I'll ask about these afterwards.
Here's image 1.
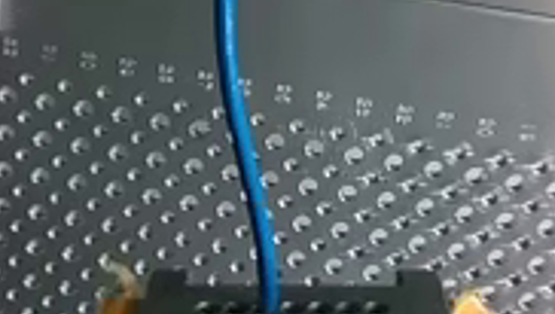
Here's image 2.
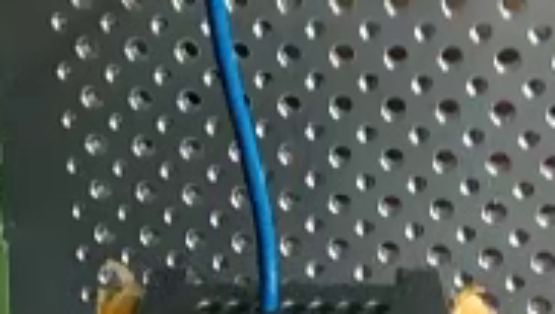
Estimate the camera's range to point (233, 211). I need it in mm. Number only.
374

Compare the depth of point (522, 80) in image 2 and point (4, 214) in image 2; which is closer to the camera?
point (522, 80) in image 2

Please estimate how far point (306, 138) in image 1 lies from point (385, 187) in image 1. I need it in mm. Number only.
47

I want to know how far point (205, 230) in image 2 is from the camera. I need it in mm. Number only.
379

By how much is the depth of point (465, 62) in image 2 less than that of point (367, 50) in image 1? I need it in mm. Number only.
106

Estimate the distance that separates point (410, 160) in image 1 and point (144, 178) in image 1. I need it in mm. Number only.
136

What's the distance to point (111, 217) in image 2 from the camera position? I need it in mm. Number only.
385

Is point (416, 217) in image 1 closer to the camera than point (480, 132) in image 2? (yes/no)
No

